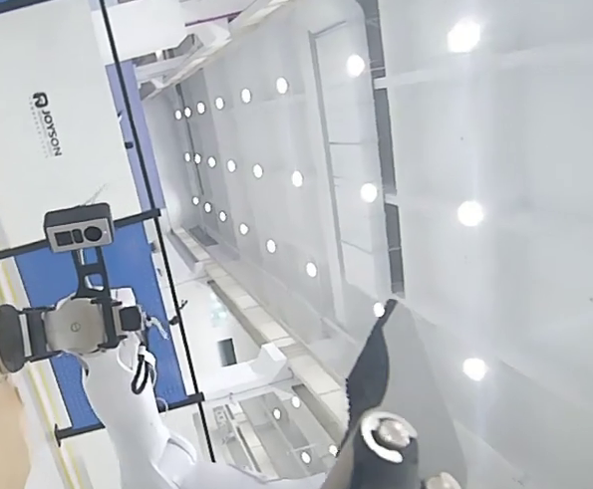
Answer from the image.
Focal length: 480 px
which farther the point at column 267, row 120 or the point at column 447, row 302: The point at column 267, row 120
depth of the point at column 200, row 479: 68 cm
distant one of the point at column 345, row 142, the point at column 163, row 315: The point at column 345, row 142
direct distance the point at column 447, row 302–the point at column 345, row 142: 209 cm
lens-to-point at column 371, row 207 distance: 593 cm
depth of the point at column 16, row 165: 264 cm
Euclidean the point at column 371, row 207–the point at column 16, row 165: 412 cm
